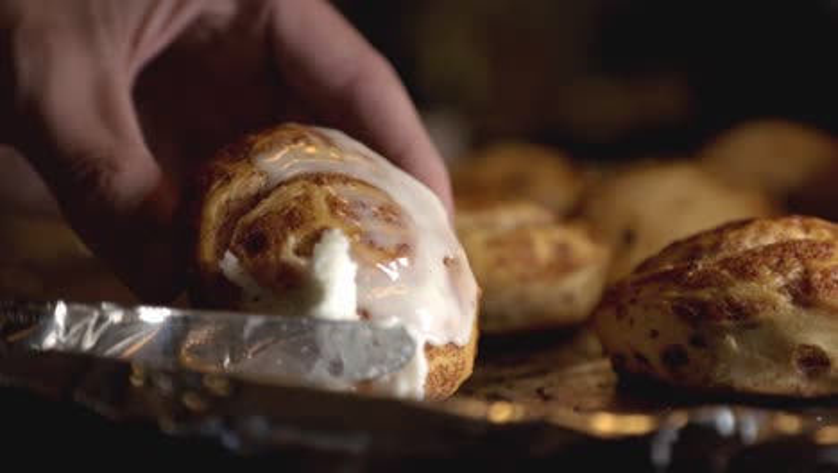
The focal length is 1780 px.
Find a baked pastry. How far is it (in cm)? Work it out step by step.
Position in the image: (339, 249)
Opposite edges: (206, 171), (475, 332)
Span in pixels = √((475 - 206)² + (332 - 171)²) = 313 px
Actual span ≈ 7.5 cm
Depth = focal length · actual span / span in pixels = 1780 · 7.5 / 313 = 42.7 cm
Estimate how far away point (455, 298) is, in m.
0.43
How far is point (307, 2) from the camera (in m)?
0.56
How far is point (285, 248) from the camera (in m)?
0.42
